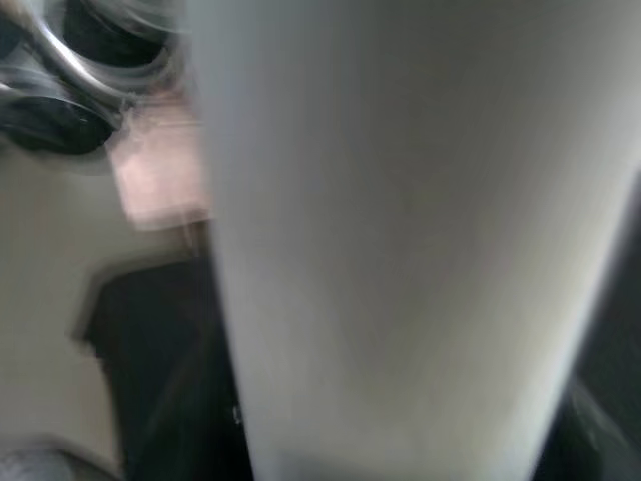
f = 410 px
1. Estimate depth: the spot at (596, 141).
2.0 inches
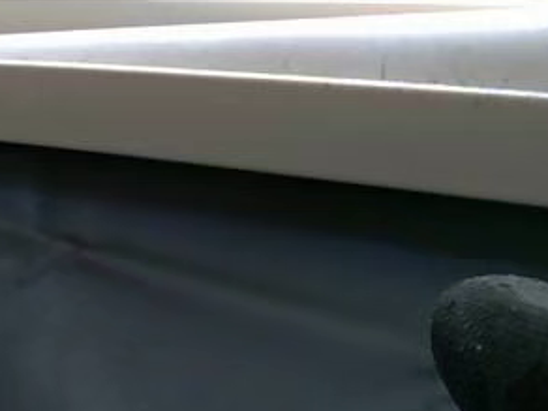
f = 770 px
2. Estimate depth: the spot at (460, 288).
4.0 inches
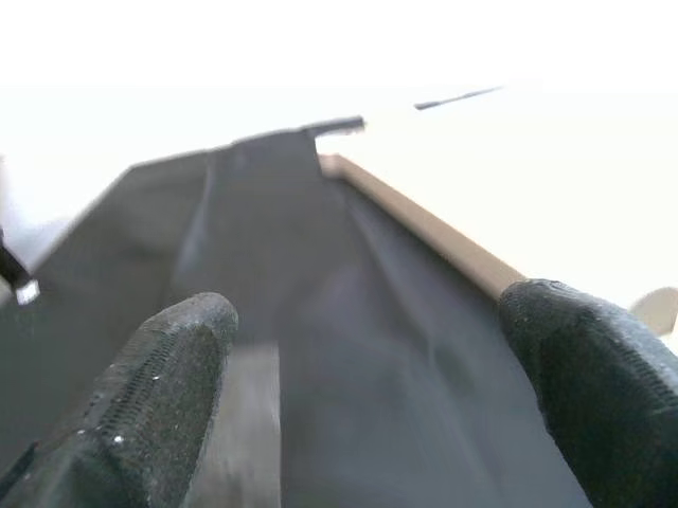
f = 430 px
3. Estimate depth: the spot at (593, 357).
2.7 inches
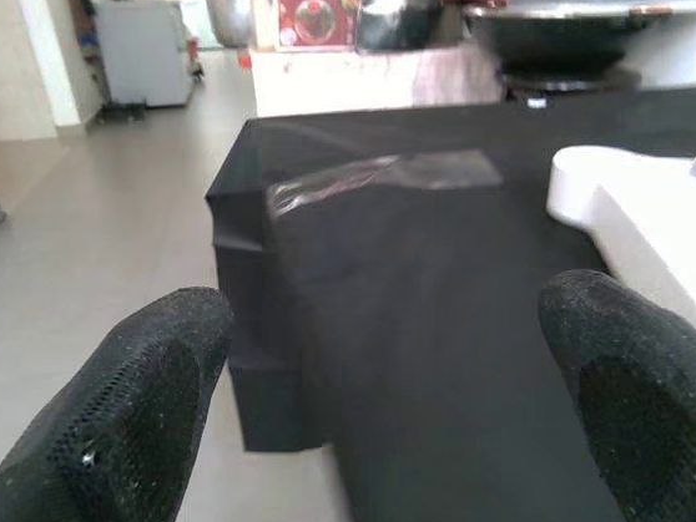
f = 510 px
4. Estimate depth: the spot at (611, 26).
31.3 inches
